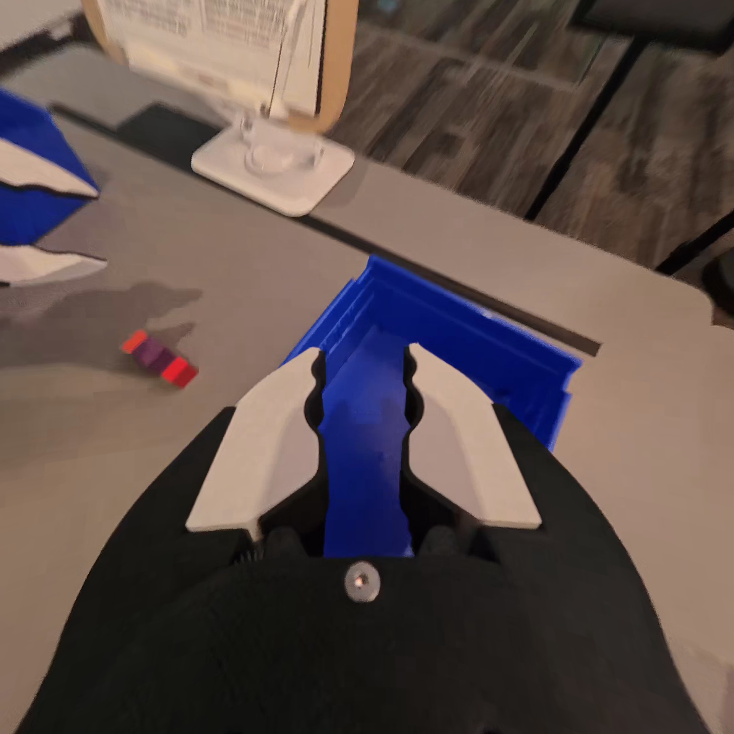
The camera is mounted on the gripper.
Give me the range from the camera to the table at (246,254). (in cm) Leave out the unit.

43

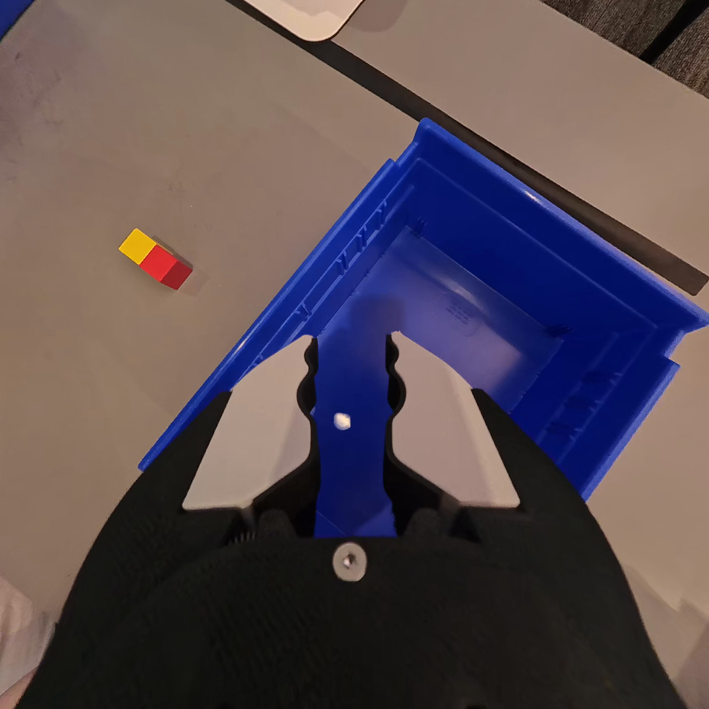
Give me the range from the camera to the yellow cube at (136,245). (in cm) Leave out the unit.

27

